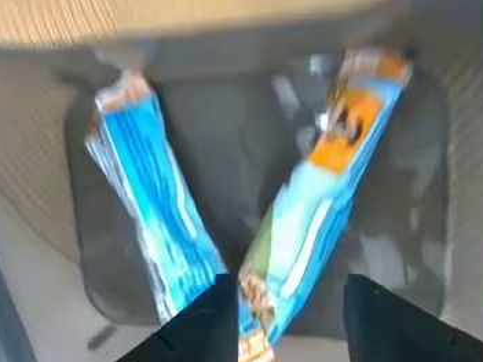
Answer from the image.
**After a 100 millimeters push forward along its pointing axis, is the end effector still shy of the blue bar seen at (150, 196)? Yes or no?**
No

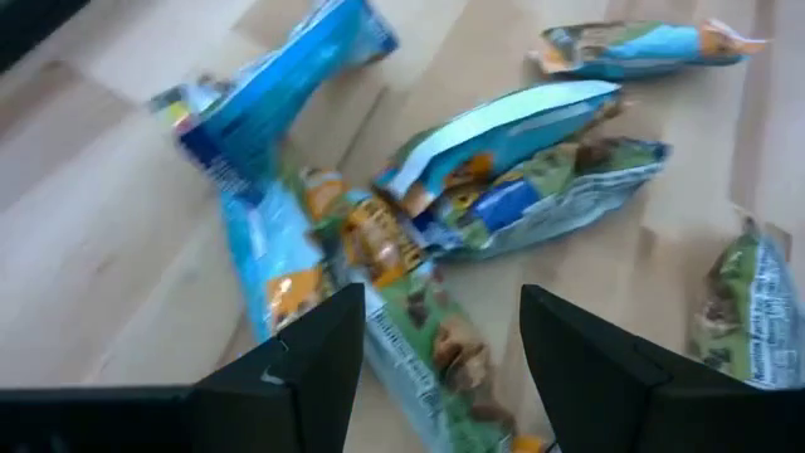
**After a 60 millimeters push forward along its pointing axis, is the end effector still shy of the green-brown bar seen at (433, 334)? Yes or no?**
No

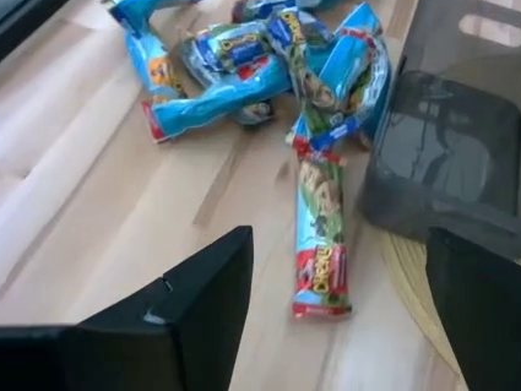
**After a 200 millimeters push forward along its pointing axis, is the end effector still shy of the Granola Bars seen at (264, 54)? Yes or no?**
Yes

